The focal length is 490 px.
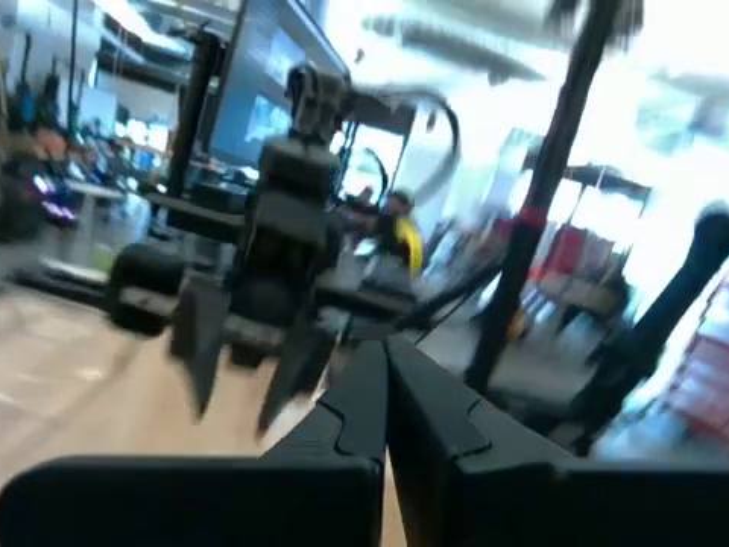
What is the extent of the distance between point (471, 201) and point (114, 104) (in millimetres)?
3278

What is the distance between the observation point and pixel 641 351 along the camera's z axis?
2.731 ft

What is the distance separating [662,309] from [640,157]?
405.3cm

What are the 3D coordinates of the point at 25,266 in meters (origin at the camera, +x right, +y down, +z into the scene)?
(-0.528, -0.011, 0.727)

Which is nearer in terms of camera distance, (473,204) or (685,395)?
(685,395)

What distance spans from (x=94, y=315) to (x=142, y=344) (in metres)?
0.110

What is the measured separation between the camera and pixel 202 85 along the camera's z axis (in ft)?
3.713

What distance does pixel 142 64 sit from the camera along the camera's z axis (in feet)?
13.582

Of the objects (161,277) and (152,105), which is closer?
(161,277)

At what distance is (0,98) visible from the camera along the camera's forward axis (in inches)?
146.74

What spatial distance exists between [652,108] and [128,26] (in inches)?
176.89

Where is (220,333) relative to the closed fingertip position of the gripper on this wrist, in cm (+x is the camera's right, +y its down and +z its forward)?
(-8.9, 1.6, 17.8)

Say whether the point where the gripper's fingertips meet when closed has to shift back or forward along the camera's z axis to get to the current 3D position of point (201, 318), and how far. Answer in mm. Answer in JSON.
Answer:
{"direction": "forward", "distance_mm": 177}

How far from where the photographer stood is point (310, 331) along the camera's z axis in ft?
1.020

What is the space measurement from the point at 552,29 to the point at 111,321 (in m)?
4.955

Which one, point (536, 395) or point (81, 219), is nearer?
point (536, 395)

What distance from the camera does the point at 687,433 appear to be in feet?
10.563

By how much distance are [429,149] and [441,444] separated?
4.699 meters

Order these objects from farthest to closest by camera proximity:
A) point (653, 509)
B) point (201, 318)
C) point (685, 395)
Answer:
point (685, 395) > point (201, 318) > point (653, 509)

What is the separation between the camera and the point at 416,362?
0.090 m

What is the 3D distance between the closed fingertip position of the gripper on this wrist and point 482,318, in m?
0.731

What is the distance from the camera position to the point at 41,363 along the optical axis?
50.6 cm

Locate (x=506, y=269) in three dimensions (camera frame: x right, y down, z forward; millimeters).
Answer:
(220, -6, 784)

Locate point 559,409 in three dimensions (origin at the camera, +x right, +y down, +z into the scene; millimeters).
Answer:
(325, 227, 839)

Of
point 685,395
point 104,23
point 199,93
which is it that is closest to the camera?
point 199,93

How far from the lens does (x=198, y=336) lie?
0.281 metres

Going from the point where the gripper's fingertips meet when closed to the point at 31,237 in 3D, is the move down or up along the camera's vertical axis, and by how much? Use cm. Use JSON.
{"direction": "up", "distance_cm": 31.0}
